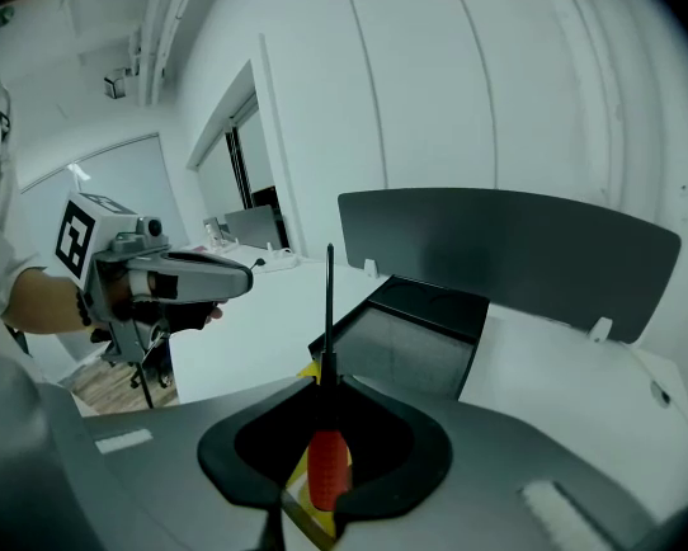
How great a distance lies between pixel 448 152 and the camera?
0.410 m

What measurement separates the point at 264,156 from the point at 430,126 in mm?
1123

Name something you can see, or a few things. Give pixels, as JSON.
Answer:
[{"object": "red handle", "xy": [326, 466]}, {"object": "black shaft", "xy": [329, 304]}]

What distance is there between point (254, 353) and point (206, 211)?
2.764 metres

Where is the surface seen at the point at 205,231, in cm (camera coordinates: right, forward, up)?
(-193.5, 227.3, 63.6)

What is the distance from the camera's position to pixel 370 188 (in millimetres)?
592

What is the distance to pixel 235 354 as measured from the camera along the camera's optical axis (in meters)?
0.360

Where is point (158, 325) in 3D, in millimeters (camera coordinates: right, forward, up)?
(-194, 145, -52)

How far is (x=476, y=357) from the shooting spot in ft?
0.947

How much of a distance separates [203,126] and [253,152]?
0.624 m

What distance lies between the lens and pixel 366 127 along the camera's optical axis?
0.503 metres

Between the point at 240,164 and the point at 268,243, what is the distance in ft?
2.958

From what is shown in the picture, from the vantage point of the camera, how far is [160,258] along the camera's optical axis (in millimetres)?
129

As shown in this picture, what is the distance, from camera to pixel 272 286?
0.631 m

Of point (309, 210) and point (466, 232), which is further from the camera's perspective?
point (309, 210)

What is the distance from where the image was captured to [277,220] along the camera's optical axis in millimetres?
877

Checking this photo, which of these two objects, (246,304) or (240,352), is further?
(246,304)

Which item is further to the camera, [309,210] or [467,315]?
[309,210]
